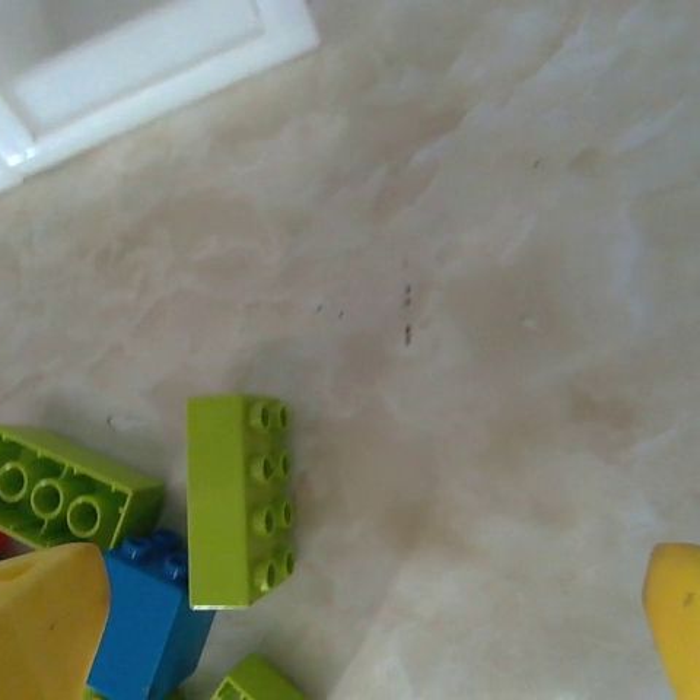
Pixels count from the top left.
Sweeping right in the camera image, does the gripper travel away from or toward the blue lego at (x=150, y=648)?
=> Away from
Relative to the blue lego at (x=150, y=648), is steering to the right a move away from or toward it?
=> Away from
